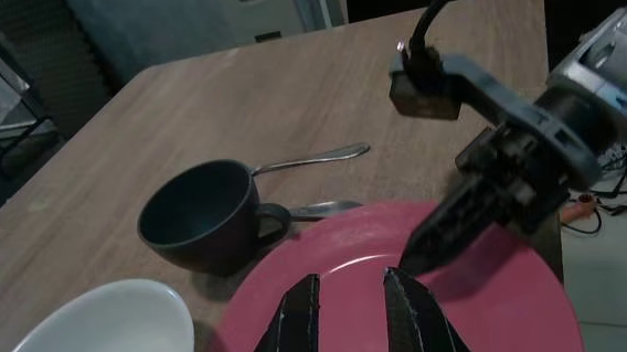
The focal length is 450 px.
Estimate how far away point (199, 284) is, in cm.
37.7
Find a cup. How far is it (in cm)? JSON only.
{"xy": [202, 219], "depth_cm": 39.9}
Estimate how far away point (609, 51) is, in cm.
22.6
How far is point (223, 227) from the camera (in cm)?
32.6
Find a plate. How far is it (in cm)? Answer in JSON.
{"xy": [501, 298], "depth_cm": 26.0}
